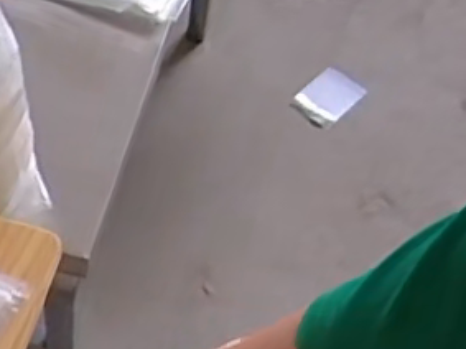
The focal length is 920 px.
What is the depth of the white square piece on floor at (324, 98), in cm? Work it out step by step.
Endpoints: (306, 119), (349, 77)
Physical span ≈ 10.0 cm
Apparent span = √((349 - 306)² + (119 - 77)²) = 60 px
Distance from the camera = focal length · physical span / apparent span = 920 · 10.0 / 60 = 153.3 cm
